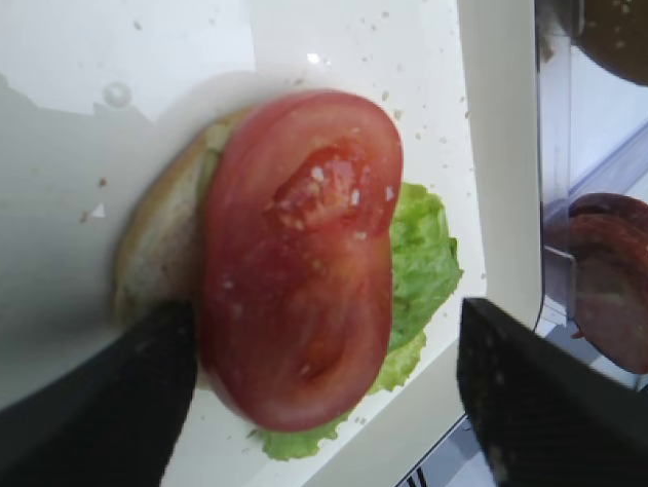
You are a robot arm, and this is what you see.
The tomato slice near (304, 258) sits 13.2 cm from the camera.
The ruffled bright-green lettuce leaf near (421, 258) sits 16.9 cm from the camera.
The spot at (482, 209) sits 22.1 cm from the camera.
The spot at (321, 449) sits 21.4 cm from the camera.
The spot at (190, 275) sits 12.8 cm from the camera.
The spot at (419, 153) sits 18.5 cm from the camera.
